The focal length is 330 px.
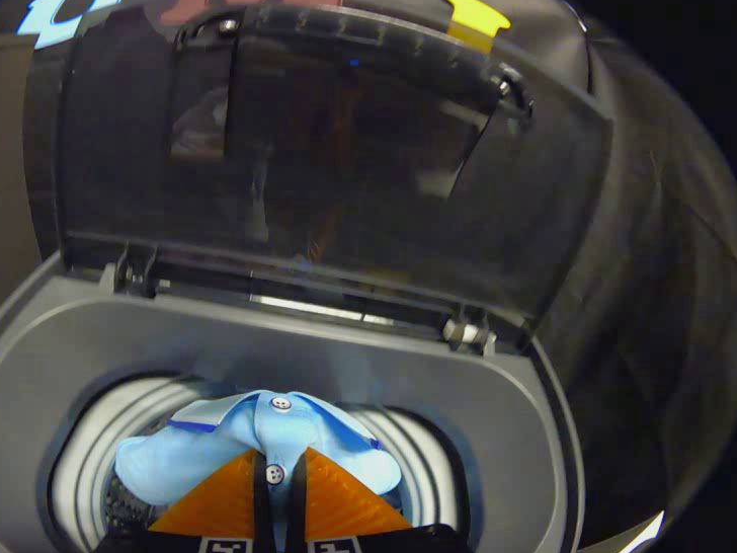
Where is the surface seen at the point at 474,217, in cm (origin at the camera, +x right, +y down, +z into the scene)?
(8.9, -5.6, 25.6)

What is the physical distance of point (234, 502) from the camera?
0.237ft

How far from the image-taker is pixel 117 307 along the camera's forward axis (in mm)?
165

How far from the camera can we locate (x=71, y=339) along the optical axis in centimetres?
14.4

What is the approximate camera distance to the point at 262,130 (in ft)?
0.644

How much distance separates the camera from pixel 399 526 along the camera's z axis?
0.067 meters

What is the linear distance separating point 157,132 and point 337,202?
147mm

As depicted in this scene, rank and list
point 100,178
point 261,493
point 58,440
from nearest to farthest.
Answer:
point 261,493, point 58,440, point 100,178

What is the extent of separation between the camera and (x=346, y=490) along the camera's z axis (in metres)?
0.088

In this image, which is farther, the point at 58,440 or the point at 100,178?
the point at 100,178

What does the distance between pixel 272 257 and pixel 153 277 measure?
3.73 inches

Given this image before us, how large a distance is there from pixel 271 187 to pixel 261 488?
0.210 m

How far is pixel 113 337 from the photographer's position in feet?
0.566

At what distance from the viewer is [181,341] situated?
19.4cm

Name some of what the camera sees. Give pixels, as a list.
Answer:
- dark tinted lid [338, 162]
- light blue shirt [277, 436]
- drum [90, 465]
- washing machine [4, 415]

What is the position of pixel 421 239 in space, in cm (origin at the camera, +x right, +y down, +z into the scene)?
(4.3, -3.4, 25.8)

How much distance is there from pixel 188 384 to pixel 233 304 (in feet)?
0.292

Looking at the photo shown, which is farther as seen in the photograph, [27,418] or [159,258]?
[159,258]
